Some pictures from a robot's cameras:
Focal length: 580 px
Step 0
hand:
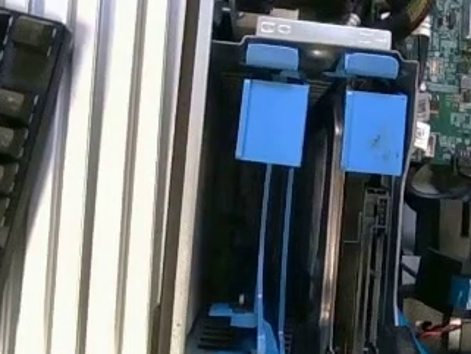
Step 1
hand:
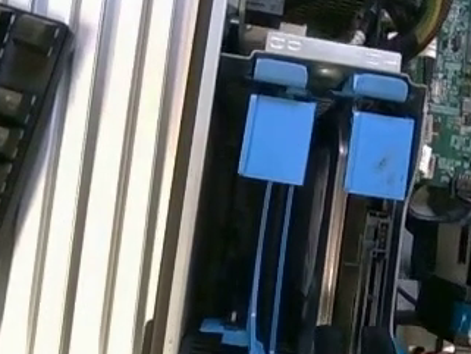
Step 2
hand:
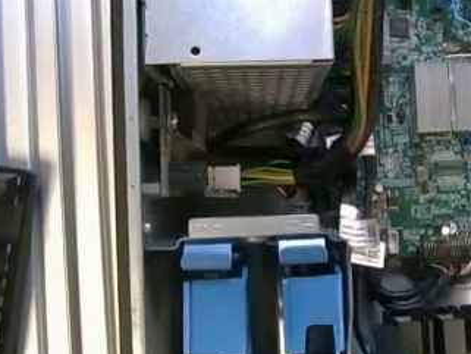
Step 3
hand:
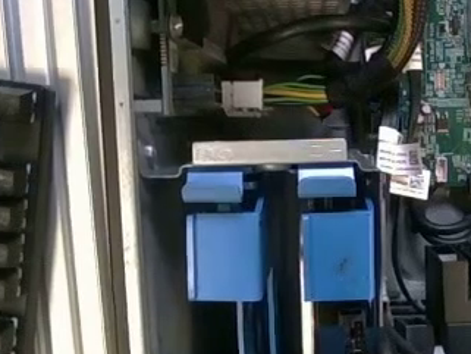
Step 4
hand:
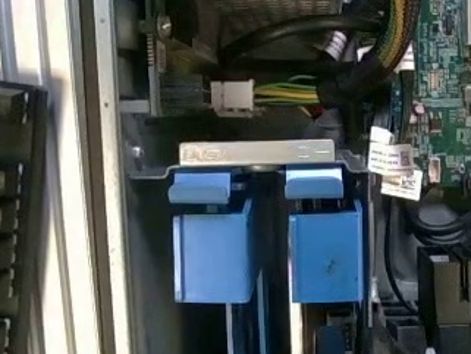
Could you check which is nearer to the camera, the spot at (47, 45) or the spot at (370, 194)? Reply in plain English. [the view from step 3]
Of the spot at (47, 45) and the spot at (370, 194), the one in front from the camera's view is the spot at (370, 194).
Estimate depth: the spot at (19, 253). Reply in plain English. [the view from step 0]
The spot at (19, 253) sits 13.9 inches from the camera.
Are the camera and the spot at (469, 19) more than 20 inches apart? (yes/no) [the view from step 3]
No
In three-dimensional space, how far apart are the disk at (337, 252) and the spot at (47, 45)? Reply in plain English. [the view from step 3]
Between the disk at (337, 252) and the spot at (47, 45), the distance is 9.5 inches.
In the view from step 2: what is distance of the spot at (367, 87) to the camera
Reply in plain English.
Judging by eye, the spot at (367, 87) is 10.2 inches from the camera.
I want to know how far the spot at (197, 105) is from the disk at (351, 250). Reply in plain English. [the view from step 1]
Straight-line distance, the spot at (197, 105) to the disk at (351, 250): 2.7 inches.
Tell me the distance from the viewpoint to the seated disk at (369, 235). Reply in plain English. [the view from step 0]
The camera is separated from the seated disk at (369, 235) by 7.5 inches.
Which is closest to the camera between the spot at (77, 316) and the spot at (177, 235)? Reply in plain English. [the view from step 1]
Of the spot at (77, 316) and the spot at (177, 235), the lower depth value goes to the spot at (177, 235).
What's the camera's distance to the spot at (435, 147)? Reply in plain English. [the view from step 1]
From where the picture was taken, the spot at (435, 147) is about 12.6 inches away.
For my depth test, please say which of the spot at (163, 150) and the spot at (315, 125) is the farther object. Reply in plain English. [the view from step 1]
Between the spot at (163, 150) and the spot at (315, 125), the more distant from the lens is the spot at (163, 150).
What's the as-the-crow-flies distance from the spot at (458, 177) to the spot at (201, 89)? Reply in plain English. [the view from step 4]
distance from the spot at (458, 177) to the spot at (201, 89) is roughly 6.7 inches
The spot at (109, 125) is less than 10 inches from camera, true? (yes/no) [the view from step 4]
Yes
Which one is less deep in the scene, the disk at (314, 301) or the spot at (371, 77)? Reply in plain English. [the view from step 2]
Out of the disk at (314, 301) and the spot at (371, 77), closest to the camera is the disk at (314, 301).
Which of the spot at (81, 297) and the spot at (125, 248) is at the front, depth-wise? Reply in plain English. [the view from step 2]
From the camera's viewpoint, the closer of the spot at (81, 297) and the spot at (125, 248) is the spot at (125, 248).
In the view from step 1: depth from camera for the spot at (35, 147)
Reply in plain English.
The depth of the spot at (35, 147) is 13.3 inches.
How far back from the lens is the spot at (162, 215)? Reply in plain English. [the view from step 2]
Along the camera's viewing axis, the spot at (162, 215) is 8.9 inches out.
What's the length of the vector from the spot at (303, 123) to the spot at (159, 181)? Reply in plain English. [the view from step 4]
From the spot at (303, 123) to the spot at (159, 181) it is 3.5 inches.
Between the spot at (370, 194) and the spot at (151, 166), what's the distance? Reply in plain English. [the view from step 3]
The segment joining the spot at (370, 194) and the spot at (151, 166) has a length of 2.5 inches.
